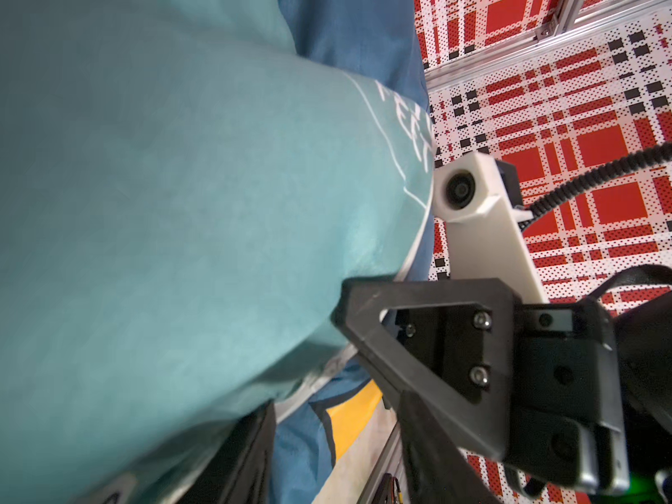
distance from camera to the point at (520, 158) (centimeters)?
61.5 centimeters, roughly.
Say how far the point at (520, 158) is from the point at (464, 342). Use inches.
I'd say 25.2 inches.
